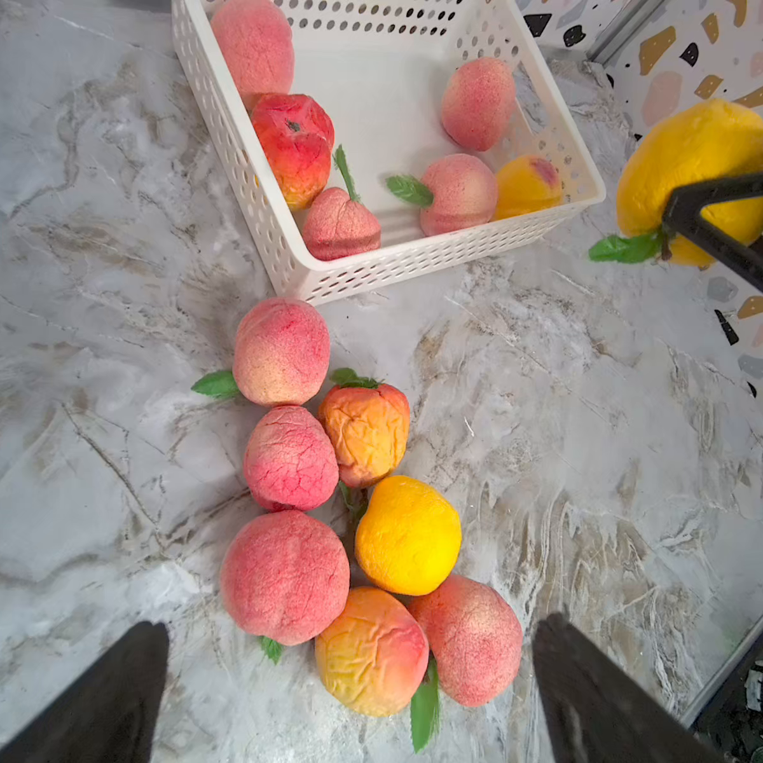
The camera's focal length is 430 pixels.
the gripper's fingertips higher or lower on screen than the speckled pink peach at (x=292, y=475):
lower
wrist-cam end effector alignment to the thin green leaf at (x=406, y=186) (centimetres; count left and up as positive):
-5.0, +7.2
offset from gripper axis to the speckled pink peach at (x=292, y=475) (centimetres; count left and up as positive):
+3.4, -6.1
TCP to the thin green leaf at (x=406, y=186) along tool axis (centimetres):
36.5
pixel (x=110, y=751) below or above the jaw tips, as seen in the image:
below
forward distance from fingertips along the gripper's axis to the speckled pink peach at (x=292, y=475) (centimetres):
13.9
